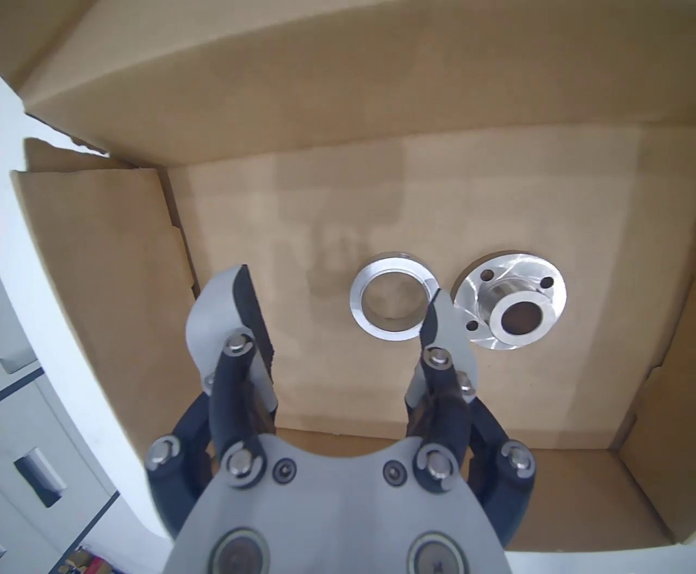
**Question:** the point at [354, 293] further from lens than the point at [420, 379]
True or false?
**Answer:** True

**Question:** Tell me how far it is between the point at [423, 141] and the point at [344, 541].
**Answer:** Approx. 5.8 inches

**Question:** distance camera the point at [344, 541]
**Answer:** Approx. 1.9 inches

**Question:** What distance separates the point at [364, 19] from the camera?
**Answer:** Approx. 2.6 inches

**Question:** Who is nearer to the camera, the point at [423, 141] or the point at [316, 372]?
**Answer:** The point at [423, 141]

